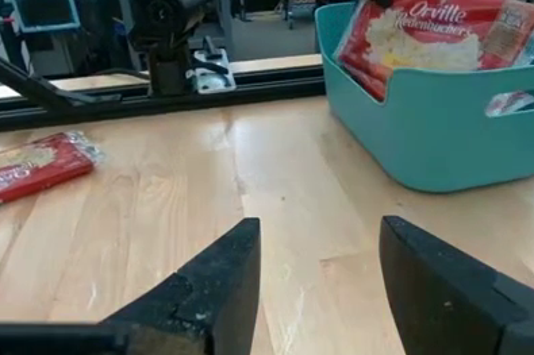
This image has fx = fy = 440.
Relative to the fingertips, the closer of the teal basket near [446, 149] and the red popcorn packet near [11, 174] is the teal basket.
